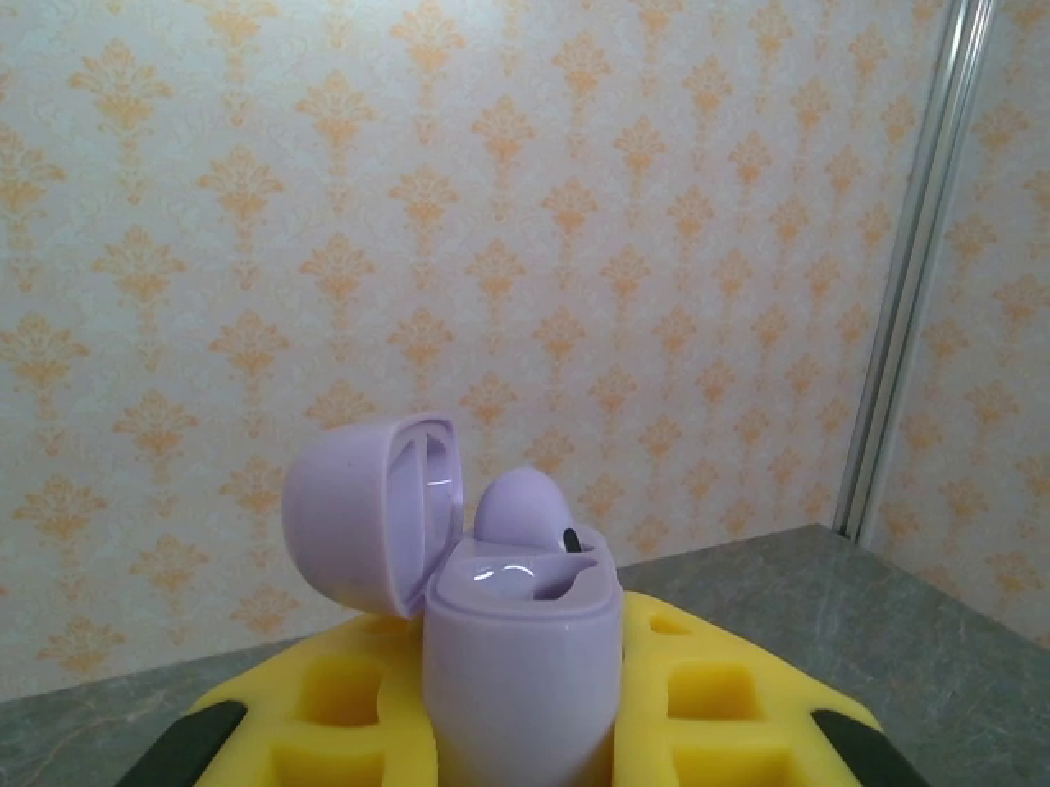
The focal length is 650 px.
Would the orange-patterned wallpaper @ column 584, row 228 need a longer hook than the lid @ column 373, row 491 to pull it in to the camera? Yes
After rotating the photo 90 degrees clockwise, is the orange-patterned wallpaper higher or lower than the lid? Lower
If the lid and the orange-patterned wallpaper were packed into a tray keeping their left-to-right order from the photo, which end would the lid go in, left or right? Left
